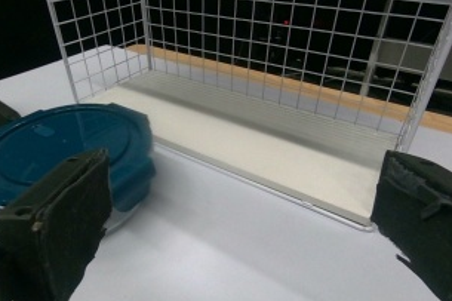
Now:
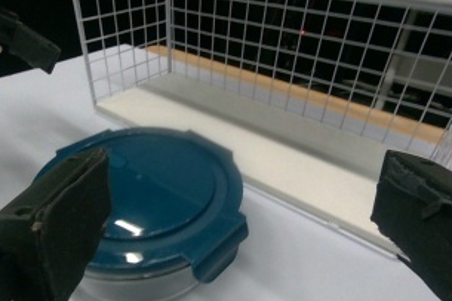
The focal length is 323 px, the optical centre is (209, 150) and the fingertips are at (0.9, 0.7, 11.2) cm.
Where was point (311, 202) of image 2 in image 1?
[287, 184]
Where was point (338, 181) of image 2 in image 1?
[312, 163]
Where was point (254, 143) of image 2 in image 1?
[232, 132]
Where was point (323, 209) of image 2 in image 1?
[299, 190]
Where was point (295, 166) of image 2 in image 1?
[271, 152]
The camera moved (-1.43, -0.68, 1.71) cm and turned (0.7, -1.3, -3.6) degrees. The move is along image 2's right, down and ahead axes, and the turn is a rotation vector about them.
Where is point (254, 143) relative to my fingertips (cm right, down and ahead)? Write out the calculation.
Same point in image 1: (232, 132)
Lens distortion: small
With the camera's turn undone = (232, 132) rotated by (-0.7, 1.3, 3.6) degrees = (240, 138)
Shift in x = 240 - 254 = -14 px
Pixels from centre = 240 - 209 = 31 px
Depth = (focal length · move right - pixels from centre · move ahead) / shift = (323 · (-1.43) - 31 · 1.71) / (-14) = (-461.89 - 53.01) / (-14) = -514.9 / (-14) = 36.8 cm
Right of the camera ≈ 5.0 cm
Down from the camera ≈ -0.9 cm
Offset = (right, down, depth) - fingertips = (5.0, -0.9, 36.8) - (0.9, 0.7, 11.2) = (4.1, -1.6, 25.6) cm
Is that point where the fingertips would close? no
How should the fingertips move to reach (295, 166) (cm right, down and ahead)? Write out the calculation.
Same point in image 1: (271, 152)
Lens distortion: small
With the camera's turn undone = (271, 152) rotated by (-0.7, 1.3, 3.6) degrees = (278, 160)
Shift in x = 278 - 295 = -17 px
Pixels from centre = 278 - 209 = 69 px
Depth = (focal length · move right - pixels from centre · move ahead) / shift = (323 · (-1.43) - 69 · 1.71) / (-17) = (-461.89 - 117.99) / (-17) = -579.88 / (-17) = 34.1 cm
Right of the camera = (x - centre x) · depth / focal length = (295 - 209) · 34.1 / 323 = 9.1 cm
Down from the camera = (y - centre y) · depth / focal length = (166 - 150) · 34.1 / 323 = 1.7 cm
Offset = (right, down, depth) - fingertips = (9.1, 1.7, 34.1) - (0.9, 0.7, 11.2) = (8.2, 1.0, 22.9) cm
Is that point where the fingertips would close? no
